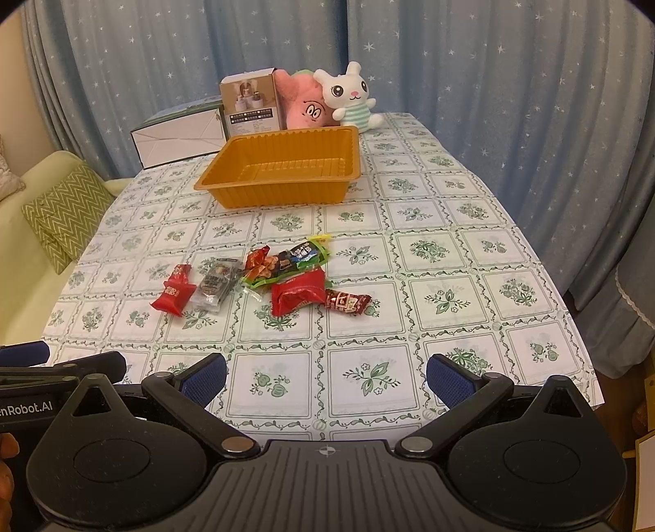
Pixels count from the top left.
(1) How wide should I open the fingers to get around the dark red wrapper at (306, 289)?
Solution: 3.4 centimeters
(2) Measure the straight-line distance from the pink plush at (301, 93) to the white bunny plush at (346, 91).
Solution: 11.6 centimeters
(3) Give an estimate of the distance between the orange tray at (287, 167) and the zigzag cushion at (69, 213).
Solution: 107.5 centimeters
(4) Can you see whether the zigzag cushion at (69, 213) or the pink plush at (301, 93) is farther from the camera?
Solution: the zigzag cushion
